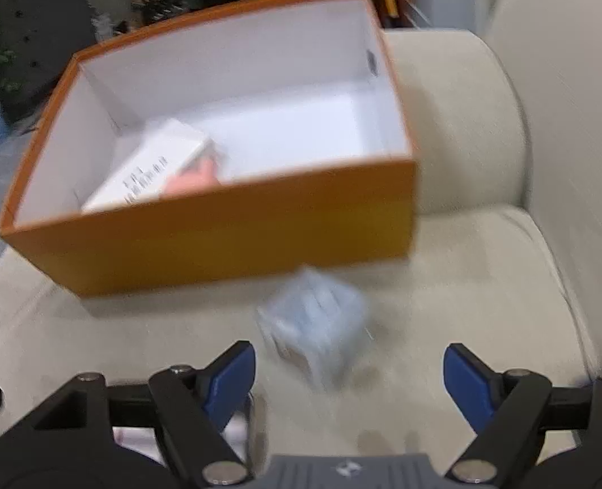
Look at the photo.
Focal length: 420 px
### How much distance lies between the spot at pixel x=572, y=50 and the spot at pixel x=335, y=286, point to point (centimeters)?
27cm

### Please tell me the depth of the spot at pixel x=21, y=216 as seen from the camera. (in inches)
11in

